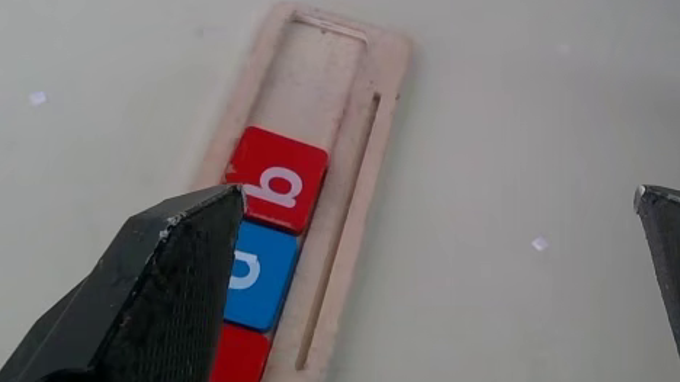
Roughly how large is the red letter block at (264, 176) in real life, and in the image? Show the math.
Actual size ≈ 3.2 cm
Endpoints: (228, 164), (317, 194)
Size in the image = √((317 - 228)² + (194 - 164)²) = 94 px
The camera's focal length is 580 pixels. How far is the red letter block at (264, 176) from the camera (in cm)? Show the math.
Depth = focal length × actual size / size in the image = 580 × 3.2 / 94 = 19.7 cm
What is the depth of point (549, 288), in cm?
20.3
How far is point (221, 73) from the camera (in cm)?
21.1
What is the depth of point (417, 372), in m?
0.181
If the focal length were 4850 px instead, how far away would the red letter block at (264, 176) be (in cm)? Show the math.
Depth = focal length × actual size / size in the image = 4850 × 3.2 / 94 = 165.1 cm
